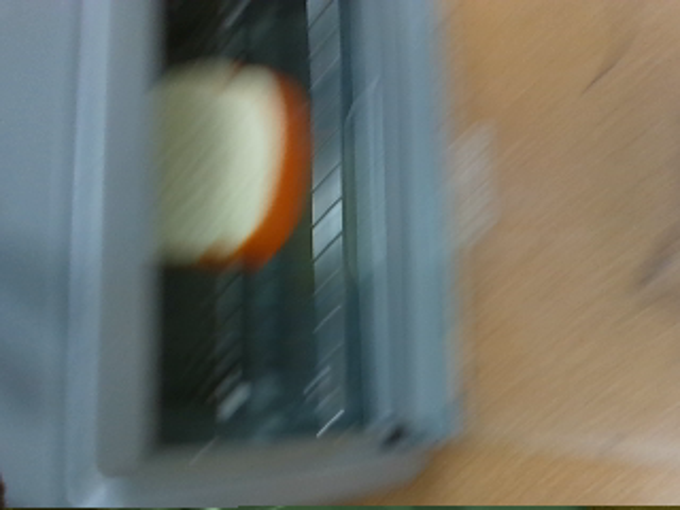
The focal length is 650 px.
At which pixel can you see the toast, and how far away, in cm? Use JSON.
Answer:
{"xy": [224, 160], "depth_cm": 31.8}

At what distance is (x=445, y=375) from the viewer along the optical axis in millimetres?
336

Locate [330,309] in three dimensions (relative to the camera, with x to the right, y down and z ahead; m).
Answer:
(-0.011, 0.028, 0.329)

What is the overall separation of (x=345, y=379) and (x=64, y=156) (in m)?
0.168

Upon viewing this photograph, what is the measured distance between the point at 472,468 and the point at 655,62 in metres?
0.257

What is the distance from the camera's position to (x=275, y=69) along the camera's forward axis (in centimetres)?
33.1

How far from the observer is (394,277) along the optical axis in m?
0.342

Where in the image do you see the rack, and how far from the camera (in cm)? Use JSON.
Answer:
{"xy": [319, 234], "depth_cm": 32.3}

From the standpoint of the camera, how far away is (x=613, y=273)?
36.4 centimetres

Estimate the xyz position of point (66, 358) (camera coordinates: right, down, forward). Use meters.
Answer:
(-0.096, 0.035, 0.221)

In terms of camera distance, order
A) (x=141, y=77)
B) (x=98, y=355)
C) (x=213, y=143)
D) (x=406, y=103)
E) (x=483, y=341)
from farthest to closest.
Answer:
1. (x=483, y=341)
2. (x=406, y=103)
3. (x=213, y=143)
4. (x=141, y=77)
5. (x=98, y=355)

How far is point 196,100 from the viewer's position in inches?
13.11

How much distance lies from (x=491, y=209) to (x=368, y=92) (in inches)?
4.45

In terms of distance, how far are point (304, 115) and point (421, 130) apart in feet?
0.243

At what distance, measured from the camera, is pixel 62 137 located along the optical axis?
0.769 feet

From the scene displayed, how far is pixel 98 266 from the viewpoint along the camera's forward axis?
0.222 m

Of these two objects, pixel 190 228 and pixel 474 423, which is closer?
pixel 190 228

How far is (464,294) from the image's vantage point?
408 mm

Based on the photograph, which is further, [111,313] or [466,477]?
[466,477]
